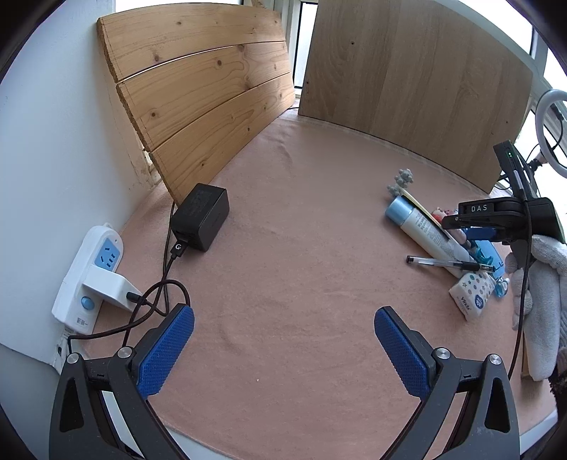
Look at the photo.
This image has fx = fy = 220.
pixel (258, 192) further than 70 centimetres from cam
no

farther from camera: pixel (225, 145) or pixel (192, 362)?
pixel (225, 145)

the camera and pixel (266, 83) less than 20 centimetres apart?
no

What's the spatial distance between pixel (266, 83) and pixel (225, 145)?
18.4 centimetres

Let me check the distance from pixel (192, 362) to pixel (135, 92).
26.5 centimetres

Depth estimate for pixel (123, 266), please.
20.2 centimetres

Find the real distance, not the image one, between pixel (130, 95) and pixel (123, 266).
18.8 centimetres

